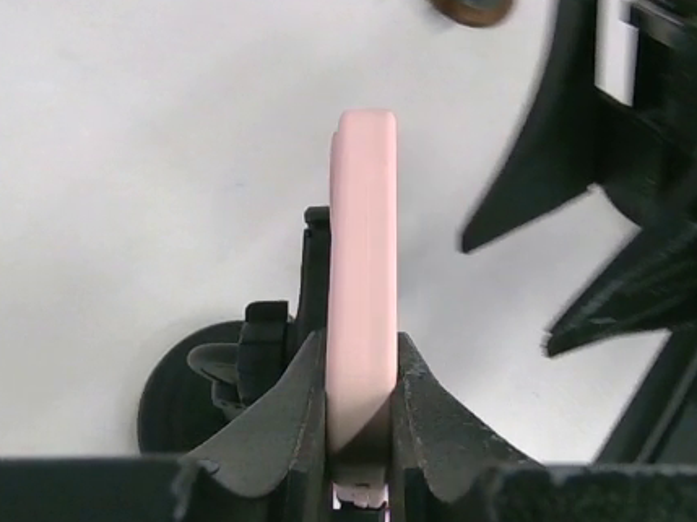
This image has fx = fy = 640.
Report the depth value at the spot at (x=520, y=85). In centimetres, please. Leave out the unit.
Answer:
52.7
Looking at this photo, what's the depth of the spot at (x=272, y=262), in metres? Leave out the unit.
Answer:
0.409
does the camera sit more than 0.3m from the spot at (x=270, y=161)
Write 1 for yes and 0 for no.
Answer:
1
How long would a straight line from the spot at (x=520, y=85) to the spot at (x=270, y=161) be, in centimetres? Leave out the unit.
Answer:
23.1
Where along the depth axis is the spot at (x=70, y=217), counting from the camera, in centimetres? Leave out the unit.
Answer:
38.2
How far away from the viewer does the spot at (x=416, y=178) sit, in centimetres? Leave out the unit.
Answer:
46.4
